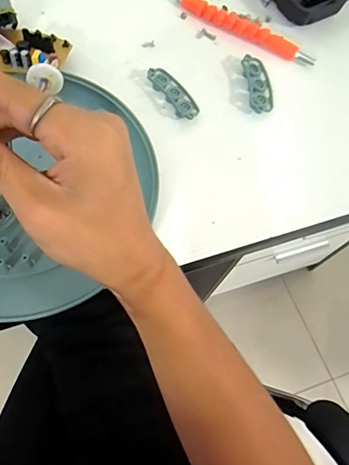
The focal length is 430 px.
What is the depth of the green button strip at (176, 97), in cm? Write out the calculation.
Edges: (150, 68), (193, 119)
Actual span ≈ 6.8 cm
Span in pixels = √((193 − 150)² + (119 − 68)²) = 67 px
Distance = focal length × actual span / span in pixels = 430 × 6.8 / 67 = 43.6 cm
